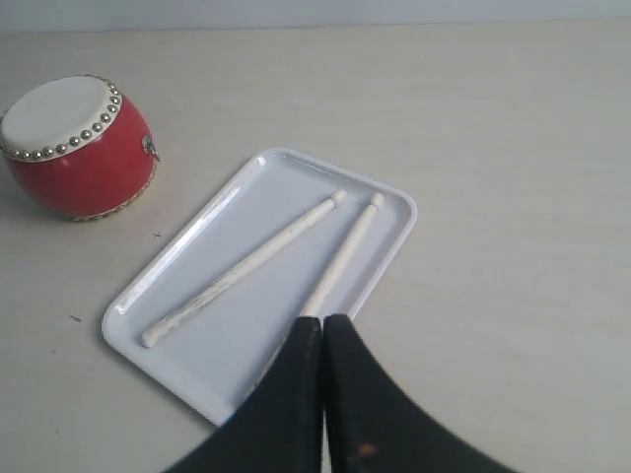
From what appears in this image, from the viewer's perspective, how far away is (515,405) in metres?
0.350

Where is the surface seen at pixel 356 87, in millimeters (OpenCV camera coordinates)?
(53, -165, 608)

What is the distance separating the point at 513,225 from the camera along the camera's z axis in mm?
450

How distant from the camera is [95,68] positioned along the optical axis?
709 mm

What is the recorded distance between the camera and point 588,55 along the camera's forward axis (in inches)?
23.11

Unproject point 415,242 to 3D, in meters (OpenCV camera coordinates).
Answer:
(0.094, 0.022, 0.450)

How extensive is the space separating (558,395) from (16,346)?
449 millimetres

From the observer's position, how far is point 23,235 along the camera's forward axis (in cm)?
52.1

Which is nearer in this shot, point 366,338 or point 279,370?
point 279,370

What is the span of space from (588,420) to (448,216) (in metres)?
0.199

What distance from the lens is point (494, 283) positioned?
414mm

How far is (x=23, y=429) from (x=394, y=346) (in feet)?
0.989

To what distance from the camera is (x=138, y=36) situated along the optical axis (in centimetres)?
74.9

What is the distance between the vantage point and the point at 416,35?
2.159ft

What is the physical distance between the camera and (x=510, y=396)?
355mm

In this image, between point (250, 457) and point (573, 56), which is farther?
point (573, 56)

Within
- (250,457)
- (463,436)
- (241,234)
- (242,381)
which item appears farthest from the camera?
(241,234)

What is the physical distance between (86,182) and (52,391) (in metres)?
0.189

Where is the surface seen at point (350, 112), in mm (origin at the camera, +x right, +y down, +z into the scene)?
(43, -127, 580)

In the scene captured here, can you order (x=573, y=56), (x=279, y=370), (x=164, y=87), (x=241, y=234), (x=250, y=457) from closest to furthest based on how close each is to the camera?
1. (x=250, y=457)
2. (x=279, y=370)
3. (x=241, y=234)
4. (x=573, y=56)
5. (x=164, y=87)

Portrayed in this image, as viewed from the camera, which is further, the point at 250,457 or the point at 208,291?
the point at 208,291

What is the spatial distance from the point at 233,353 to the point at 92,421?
4.65 inches

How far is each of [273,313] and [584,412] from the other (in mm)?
243
